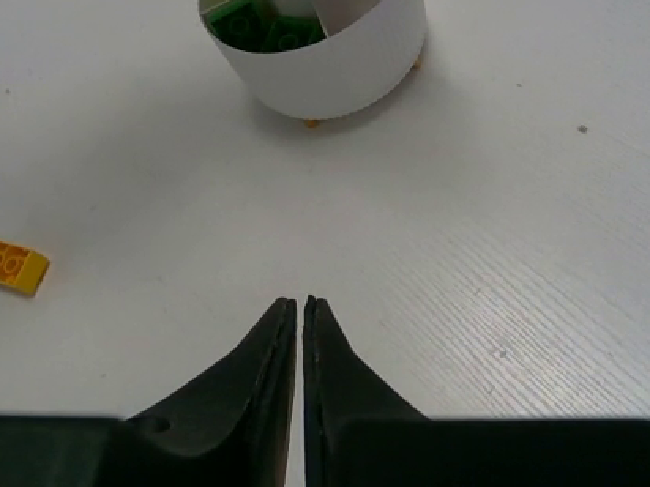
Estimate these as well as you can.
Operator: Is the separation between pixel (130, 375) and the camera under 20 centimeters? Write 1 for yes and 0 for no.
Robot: 0
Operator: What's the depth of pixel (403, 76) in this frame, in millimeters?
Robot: Roughly 435 millimeters.
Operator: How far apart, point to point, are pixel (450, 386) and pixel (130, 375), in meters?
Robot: Roughly 0.222 meters.
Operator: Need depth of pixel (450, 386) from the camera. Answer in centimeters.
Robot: 36.0 centimeters.
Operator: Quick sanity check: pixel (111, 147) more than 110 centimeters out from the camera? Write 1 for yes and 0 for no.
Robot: 0
